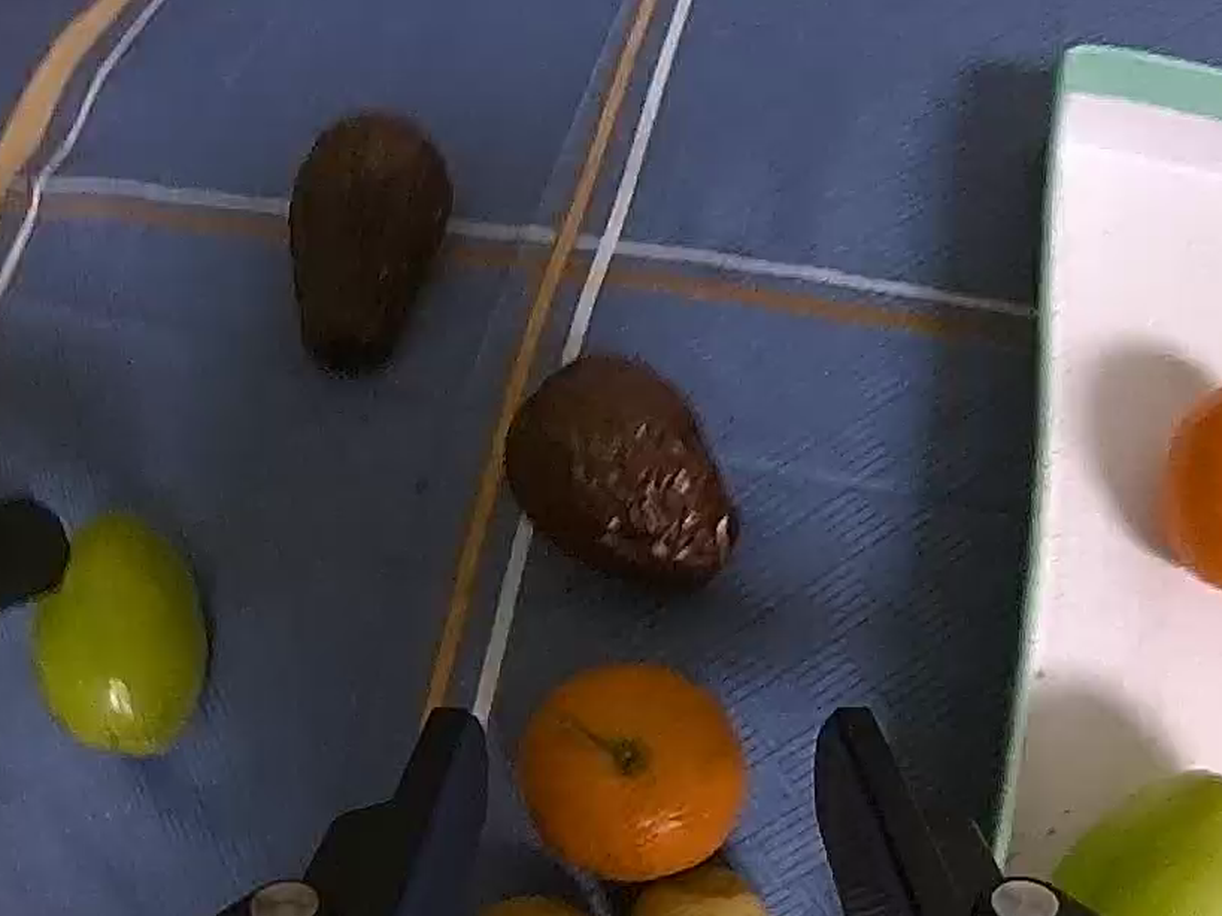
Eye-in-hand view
To put the small dark fruit near (x=609, y=458) where the green apple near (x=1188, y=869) is, should it go right or left in the photo? -> right
can you tell me if the small dark fruit near (x=609, y=458) is down or up from the green apple in the picture? -> up
Assess: is the small dark fruit near (x=609, y=458) too wide for a finger spread of 2 cm? -> yes
